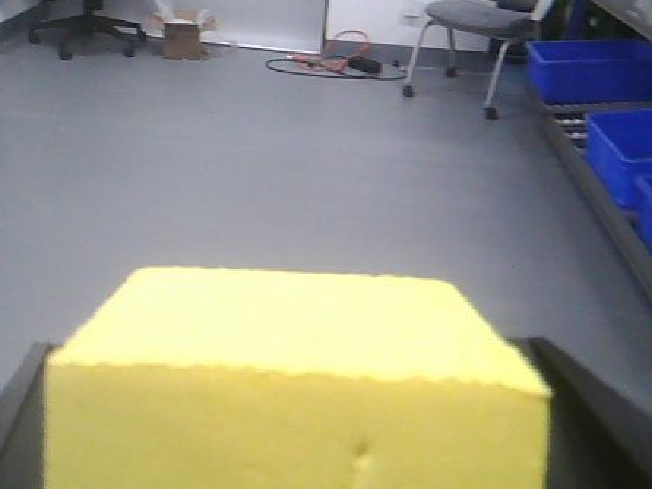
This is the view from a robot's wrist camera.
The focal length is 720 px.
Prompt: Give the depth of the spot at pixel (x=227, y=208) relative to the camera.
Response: 2.31 m

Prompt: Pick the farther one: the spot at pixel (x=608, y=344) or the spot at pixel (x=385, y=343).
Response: the spot at pixel (x=608, y=344)

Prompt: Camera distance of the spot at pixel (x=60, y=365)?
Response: 0.07 m

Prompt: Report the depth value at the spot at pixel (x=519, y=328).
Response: 1.88 m

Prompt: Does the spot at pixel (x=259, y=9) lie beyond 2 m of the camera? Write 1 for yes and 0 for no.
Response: 1

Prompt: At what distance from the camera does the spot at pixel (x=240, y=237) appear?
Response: 2.15 m

